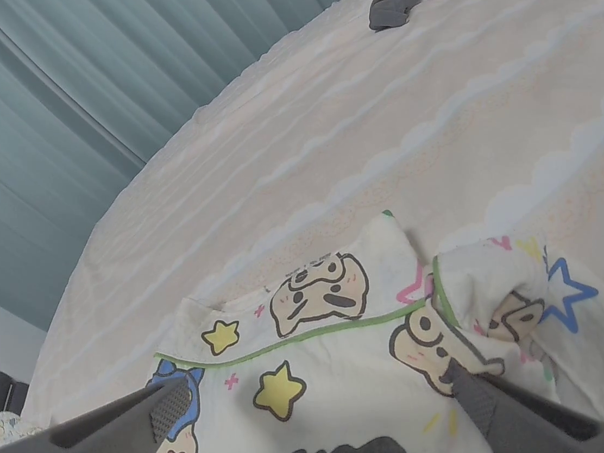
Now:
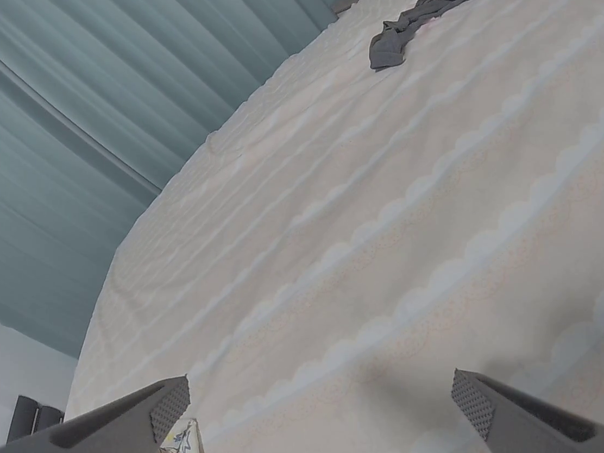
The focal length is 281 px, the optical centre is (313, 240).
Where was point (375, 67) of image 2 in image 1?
[375, 28]
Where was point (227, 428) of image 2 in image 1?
hidden
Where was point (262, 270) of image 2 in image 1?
[217, 238]
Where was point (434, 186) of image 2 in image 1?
[438, 132]
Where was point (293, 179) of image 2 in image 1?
[269, 138]
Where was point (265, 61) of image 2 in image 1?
[265, 38]
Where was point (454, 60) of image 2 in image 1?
[465, 16]
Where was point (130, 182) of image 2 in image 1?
[119, 157]
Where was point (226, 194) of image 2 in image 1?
[201, 160]
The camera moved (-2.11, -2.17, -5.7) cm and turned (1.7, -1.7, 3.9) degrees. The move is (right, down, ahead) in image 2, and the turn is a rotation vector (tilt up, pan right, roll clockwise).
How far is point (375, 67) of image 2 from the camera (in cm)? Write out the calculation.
In image 1: (375, 28)
Lens distortion: too large to triangulate
Depth by eye ≈ 39.5 cm
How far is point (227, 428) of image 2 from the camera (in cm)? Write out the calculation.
In image 1: hidden, so can't triangulate
Depth by eye ≈ 20.3 cm
